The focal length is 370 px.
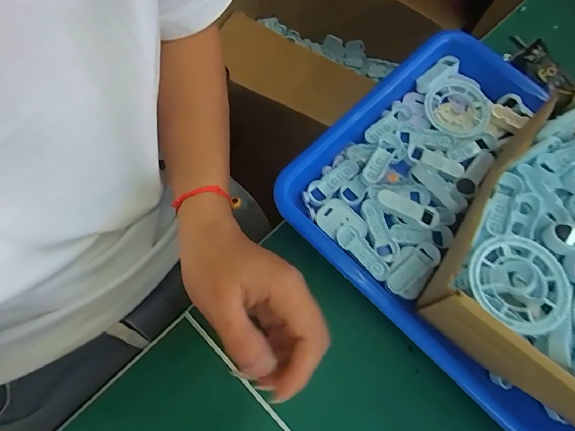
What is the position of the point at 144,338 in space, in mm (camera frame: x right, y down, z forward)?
(-126, 108, 328)

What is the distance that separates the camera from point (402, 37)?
73.3cm

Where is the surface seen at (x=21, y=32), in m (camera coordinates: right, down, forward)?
(-0.126, -0.087, 0.170)

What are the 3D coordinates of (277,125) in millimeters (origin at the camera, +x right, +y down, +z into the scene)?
(-13, -123, 509)

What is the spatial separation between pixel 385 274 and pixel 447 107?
0.563 ft

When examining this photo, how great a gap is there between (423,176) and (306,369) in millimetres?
182

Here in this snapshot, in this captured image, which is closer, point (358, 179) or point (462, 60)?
point (358, 179)

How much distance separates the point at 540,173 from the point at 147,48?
27.2cm

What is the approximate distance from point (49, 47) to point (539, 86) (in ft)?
1.246

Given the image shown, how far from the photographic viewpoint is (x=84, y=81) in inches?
7.88

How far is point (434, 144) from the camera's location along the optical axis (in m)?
0.329

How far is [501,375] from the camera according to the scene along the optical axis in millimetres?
264

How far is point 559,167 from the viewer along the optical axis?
271 millimetres

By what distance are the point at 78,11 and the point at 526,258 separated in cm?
28.7

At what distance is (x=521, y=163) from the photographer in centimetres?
27.2

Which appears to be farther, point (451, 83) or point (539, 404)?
point (451, 83)

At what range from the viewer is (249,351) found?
0.211 metres

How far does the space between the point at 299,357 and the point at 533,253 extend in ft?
0.517

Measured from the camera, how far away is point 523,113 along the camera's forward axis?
0.337m

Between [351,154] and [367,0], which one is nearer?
[351,154]

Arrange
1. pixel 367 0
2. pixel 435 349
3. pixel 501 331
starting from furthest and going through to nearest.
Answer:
pixel 367 0
pixel 435 349
pixel 501 331

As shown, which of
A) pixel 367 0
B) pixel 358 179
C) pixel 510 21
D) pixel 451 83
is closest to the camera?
pixel 358 179

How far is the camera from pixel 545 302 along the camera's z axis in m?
0.229
